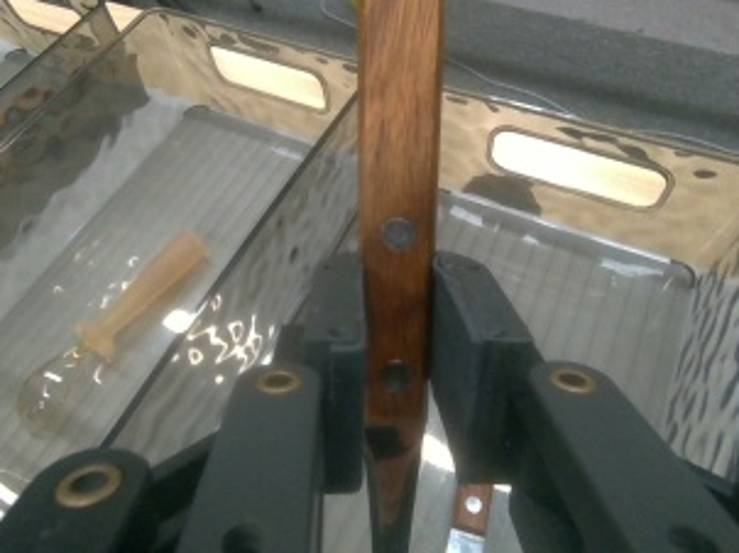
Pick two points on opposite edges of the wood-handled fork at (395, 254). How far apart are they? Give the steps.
True size ≈ 1.1 cm
Opposite edges: (363, 254), (431, 254)
Size in pixels = 431 - 363 = 68 px
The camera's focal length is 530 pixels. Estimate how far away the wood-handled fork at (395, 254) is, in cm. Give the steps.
Distance = focal length · true size / size in pixels = 530 · 1.1 / 68 = 8.6 cm
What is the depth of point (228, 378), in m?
0.248
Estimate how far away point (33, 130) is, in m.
0.277
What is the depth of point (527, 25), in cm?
142.6
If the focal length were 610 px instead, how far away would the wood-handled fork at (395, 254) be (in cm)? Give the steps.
Distance = focal length · true size / size in pixels = 610 · 1.1 / 68 = 9.9 cm
